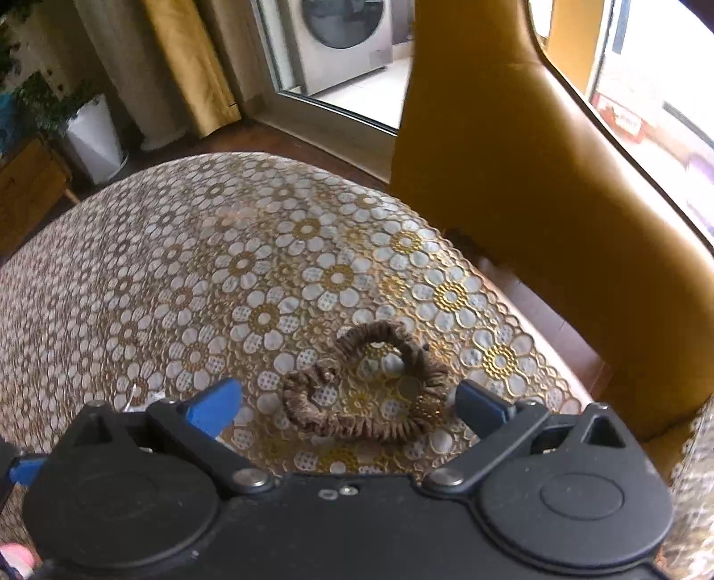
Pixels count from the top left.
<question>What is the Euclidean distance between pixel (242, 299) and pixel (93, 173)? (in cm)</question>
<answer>154.5 cm</answer>
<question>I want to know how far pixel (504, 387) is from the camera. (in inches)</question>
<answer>5.8 in</answer>
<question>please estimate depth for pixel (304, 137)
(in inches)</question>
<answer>41.1 in</answer>
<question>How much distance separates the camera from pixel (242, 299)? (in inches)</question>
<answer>7.4 in</answer>
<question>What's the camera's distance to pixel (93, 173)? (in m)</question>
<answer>1.085 m</answer>
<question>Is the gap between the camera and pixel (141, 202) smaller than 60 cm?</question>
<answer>Yes</answer>
